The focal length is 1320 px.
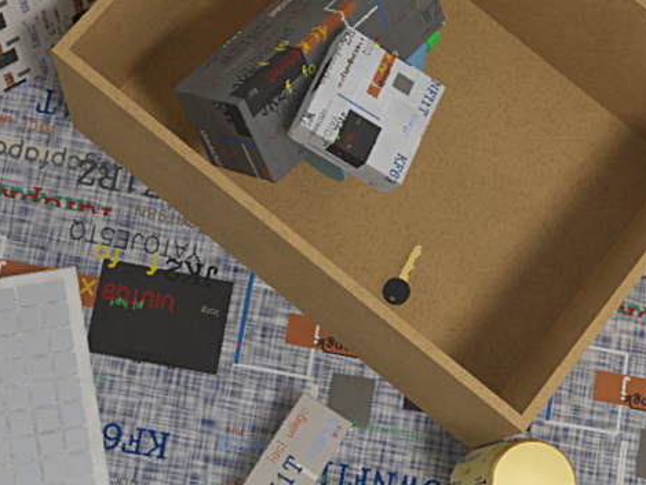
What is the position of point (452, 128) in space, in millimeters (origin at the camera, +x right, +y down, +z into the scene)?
(105, -92, 1072)

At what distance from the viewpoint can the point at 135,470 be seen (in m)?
0.99

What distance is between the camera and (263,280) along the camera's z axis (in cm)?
102.9

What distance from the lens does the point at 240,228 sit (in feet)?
3.06

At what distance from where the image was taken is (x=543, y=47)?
3.530 ft

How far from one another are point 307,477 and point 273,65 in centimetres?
30.1

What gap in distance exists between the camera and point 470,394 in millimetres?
870

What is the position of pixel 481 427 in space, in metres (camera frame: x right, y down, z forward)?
(0.112, 0.131, 0.930)

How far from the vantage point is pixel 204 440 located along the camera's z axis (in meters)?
1.00

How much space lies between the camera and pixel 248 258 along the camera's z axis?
1.00m

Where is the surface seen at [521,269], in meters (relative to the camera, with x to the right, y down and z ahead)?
(0.159, 0.021, 1.052)

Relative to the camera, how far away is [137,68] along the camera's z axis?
3.453 feet

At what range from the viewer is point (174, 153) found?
2.893ft
